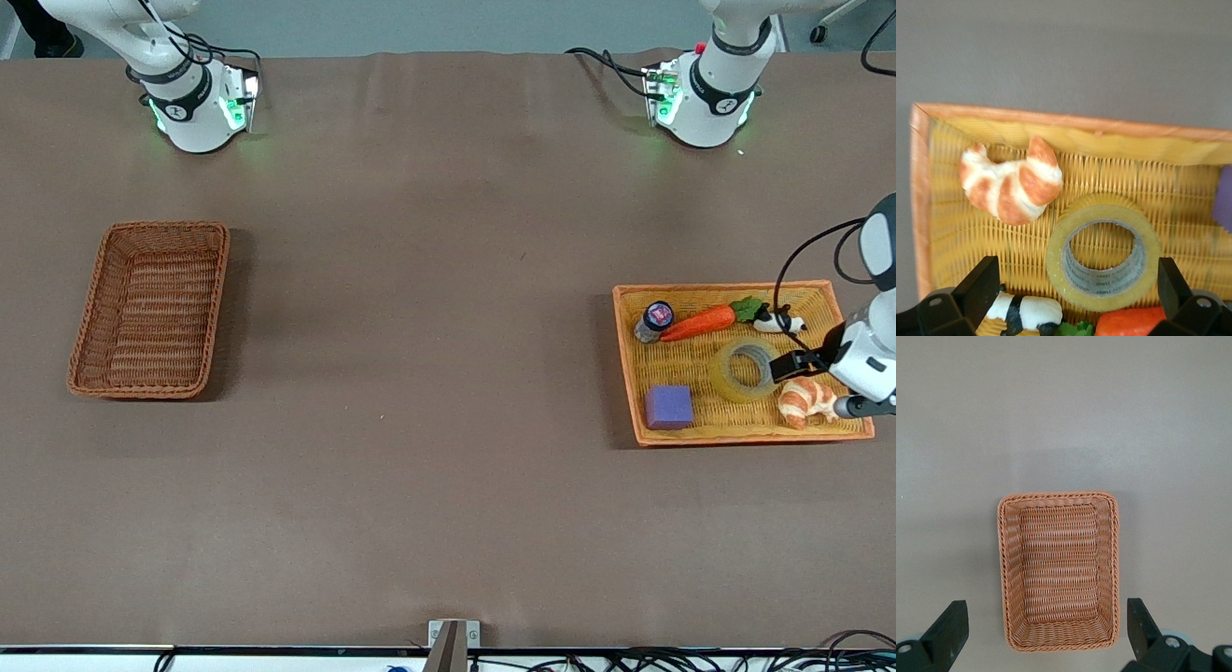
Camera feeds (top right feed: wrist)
I need the distance between the fingertips and the tape located at (1104, 253).
A. 15.5 centimeters B. 8.0 centimeters C. 2.2 centimeters D. 4.2 centimeters

A

